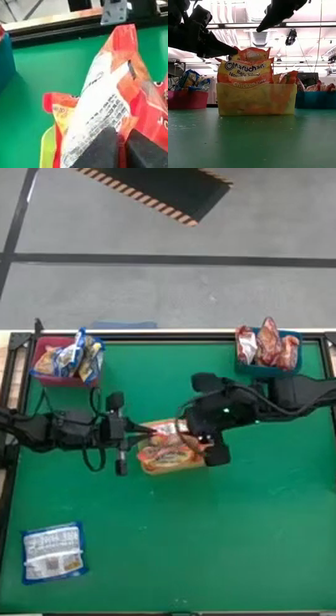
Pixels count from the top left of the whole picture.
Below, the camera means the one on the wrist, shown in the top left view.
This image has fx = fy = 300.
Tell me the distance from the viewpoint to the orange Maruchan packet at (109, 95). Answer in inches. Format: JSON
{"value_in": 5.1}

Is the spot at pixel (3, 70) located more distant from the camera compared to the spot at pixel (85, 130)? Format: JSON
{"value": true}

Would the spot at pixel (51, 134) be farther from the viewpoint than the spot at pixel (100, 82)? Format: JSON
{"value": true}

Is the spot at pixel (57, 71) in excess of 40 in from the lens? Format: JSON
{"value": false}

